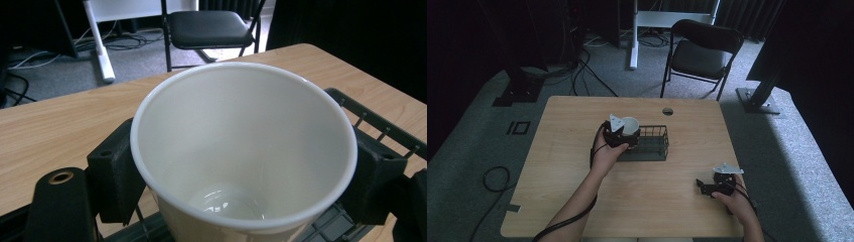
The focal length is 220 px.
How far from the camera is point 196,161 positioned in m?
0.12

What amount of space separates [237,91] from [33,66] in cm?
192.1

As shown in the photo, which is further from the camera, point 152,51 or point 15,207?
point 152,51

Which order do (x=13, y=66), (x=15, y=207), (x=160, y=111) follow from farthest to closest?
(x=13, y=66) > (x=15, y=207) > (x=160, y=111)

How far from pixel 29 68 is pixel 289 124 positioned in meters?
1.93

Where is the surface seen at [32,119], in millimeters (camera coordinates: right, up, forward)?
(-240, 2, 288)

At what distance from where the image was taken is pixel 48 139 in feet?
0.87

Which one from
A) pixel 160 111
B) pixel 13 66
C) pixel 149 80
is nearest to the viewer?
pixel 160 111

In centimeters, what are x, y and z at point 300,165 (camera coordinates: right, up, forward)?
(3.6, -1.8, 9.0)

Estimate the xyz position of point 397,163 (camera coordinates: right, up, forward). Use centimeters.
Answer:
(5.5, -1.3, 6.5)

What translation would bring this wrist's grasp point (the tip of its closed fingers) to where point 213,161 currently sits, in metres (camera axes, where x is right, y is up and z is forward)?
(-0.010, -0.015, 0.008)

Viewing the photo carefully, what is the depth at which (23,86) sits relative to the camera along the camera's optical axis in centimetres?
134.9

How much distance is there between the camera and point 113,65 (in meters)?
1.54

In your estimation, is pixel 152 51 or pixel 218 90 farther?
pixel 152 51

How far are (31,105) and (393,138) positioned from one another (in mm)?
420

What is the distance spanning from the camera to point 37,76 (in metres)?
1.43

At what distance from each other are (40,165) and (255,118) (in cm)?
25.5

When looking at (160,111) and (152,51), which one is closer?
(160,111)

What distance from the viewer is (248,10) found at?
2.15 metres

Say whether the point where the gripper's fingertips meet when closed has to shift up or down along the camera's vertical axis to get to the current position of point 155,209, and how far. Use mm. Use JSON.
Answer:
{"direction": "down", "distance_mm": 76}

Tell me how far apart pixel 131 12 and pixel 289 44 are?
1.13 metres

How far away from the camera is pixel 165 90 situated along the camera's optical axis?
0.267 feet

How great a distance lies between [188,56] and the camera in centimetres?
164.7

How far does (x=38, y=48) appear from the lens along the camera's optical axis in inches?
57.72

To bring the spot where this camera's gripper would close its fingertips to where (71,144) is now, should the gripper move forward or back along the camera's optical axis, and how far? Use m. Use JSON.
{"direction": "forward", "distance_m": 0.148}

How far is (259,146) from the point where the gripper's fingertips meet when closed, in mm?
15

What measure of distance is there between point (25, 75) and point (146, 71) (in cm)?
78.1
